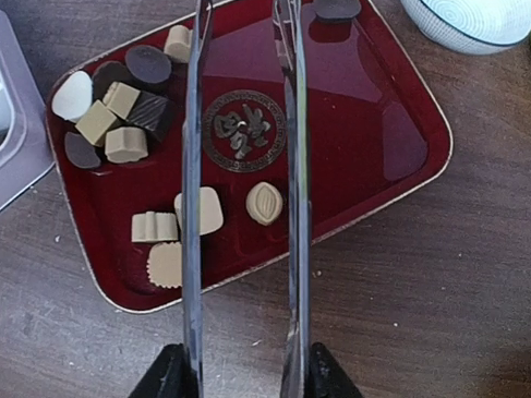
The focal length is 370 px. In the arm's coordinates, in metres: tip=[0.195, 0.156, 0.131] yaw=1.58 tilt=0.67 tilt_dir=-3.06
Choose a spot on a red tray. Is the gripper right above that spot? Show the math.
Red tray: pixel (379, 129)
Where the gripper would land: (257, 305)
Gap right in the picture ≈ 0.084 m
Gap up in the picture ≈ 0.107 m
Picture right, in the arm's axes = (cos(yaw), sin(yaw)) = (cos(1.58), sin(1.58)) = (-0.009, 1.000)
Picture up, in the arm's axes = (-sin(yaw), cos(yaw)) = (-1.000, -0.009)
Move = gap right × picture right + gap up × picture up = 0.084 × (-0.009, 1.000) + 0.107 × (-1.000, -0.009) = (-0.108, 0.083) m
New position = tip + move = (0.195, 0.156) + (-0.108, 0.083) = (0.087, 0.239) m
Length of the move = √((-0.108)² + 0.083²) = 0.136 m
Lined up (within 0.02 m)? 0.136 ≥ 0.02, so no
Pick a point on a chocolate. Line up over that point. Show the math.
Chocolate: pixel (149, 65)
Where the gripper would land: (257, 305)
Gap right in the picture ≈ -0.064 m
Gap up in the picture ≈ 0.149 m
Picture right, in the arm's axes = (cos(yaw), sin(yaw)) = (cos(1.58), sin(1.58)) = (-0.009, 1.000)
Picture up, in the arm's axes = (-sin(yaw), cos(yaw)) = (-1.000, -0.009)
Move = gap right × picture right + gap up × picture up = -0.064 × (-0.009, 1.000) + 0.149 × (-1.000, -0.009) = (-0.148, -0.065) m
New position = tip + move = (0.195, 0.156) + (-0.148, -0.065) = (0.047, 0.091) m
Length of the move = √((-0.148)² + (-0.065)²) = 0.162 m
Already lined up (within 0.02 m)? 0.162 ≥ 0.02, so no
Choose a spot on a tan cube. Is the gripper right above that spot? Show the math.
Tan cube: pixel (98, 120)
Where the gripper would land: (257, 305)
Gap right in the picture ≈ -0.096 m
Gap up in the picture ≈ 0.113 m
Picture right, in the arm's axes = (cos(yaw), sin(yaw)) = (cos(1.58), sin(1.58)) = (-0.009, 1.000)
Picture up, in the arm's axes = (-sin(yaw), cos(yaw)) = (-1.000, -0.009)
Move = gap right × picture right + gap up × picture up = -0.096 × (-0.009, 1.000) + 0.113 × (-1.000, -0.009) = (-0.112, -0.097) m
New position = tip + move = (0.195, 0.156) + (-0.112, -0.097) = (0.083, 0.059) m
Length of the move = √((-0.112)² + (-0.097)²) = 0.148 m
Lined up (within 0.02 m)? 0.148 ≥ 0.02, so no
